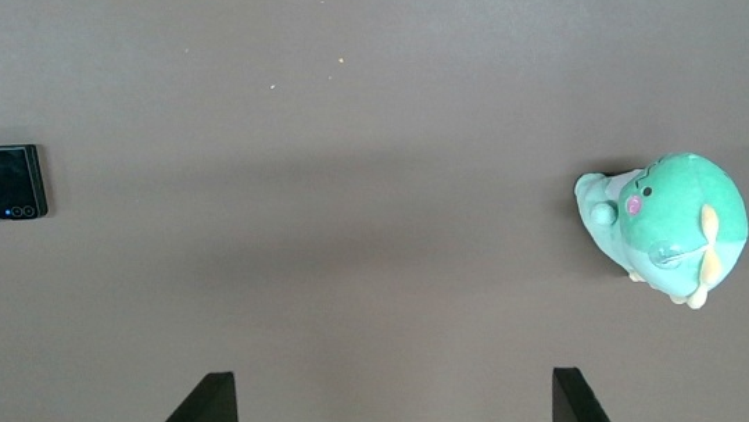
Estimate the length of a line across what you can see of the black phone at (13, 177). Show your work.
Actual size ≈ 8.4 cm
Opposite edges: (12, 146), (15, 220)
Apparent size = sqrt((15 - 12)^2 + (220 - 146)^2) = 74 px
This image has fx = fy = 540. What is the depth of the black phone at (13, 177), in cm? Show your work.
Depth = focal length * actual size / apparent size = 540 * 8.4 / 74 = 61.3 cm
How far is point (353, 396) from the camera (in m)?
0.662
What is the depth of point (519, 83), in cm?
58.4
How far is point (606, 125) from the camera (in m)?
0.593
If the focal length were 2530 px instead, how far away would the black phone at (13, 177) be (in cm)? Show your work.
Depth = focal length * actual size / apparent size = 2530 * 8.4 / 74 = 287.2 cm
